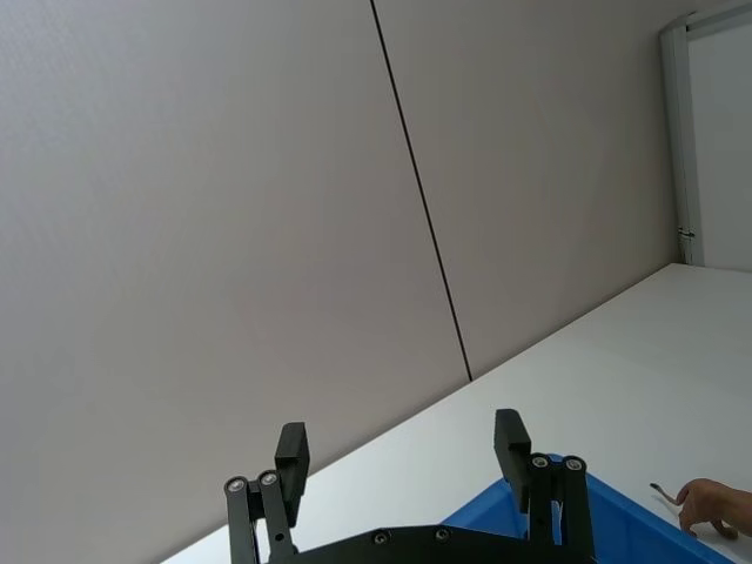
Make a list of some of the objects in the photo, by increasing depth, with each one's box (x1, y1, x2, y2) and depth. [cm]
1. blue plastic bin: [444, 475, 732, 564]; 29.8 cm
2. brown toy animal: [650, 483, 739, 540]; 33.1 cm

